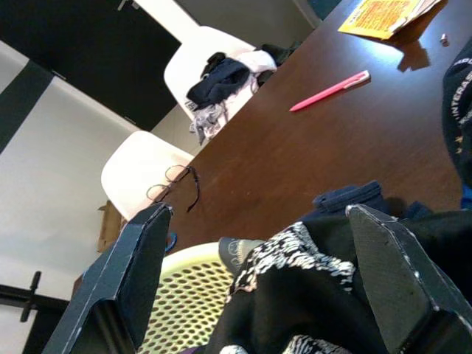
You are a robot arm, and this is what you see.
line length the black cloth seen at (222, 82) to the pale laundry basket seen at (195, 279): 0.659 metres
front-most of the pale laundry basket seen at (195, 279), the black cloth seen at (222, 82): The pale laundry basket
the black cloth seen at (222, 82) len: 0.190 metres
